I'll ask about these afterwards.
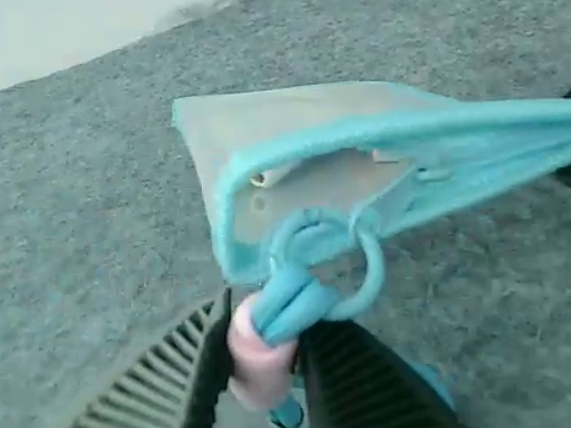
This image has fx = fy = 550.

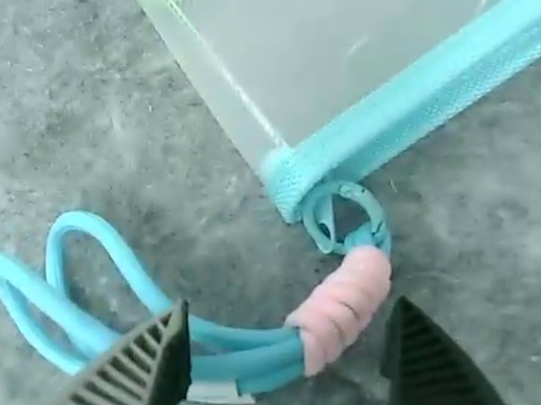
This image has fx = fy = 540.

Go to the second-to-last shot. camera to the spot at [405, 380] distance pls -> roughly 0.093m
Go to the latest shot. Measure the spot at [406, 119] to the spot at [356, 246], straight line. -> roughly 0.036m
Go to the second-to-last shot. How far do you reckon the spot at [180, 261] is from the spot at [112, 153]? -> roughly 0.112m
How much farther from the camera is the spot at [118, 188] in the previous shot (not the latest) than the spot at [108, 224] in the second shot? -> 0.156m
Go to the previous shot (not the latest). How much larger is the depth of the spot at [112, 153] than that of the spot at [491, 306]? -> roughly 0.132m
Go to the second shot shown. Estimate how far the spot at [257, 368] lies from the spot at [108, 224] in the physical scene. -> roughly 0.069m
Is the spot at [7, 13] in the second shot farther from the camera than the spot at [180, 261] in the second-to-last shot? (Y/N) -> N
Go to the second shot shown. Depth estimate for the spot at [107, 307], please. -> roughly 0.158m
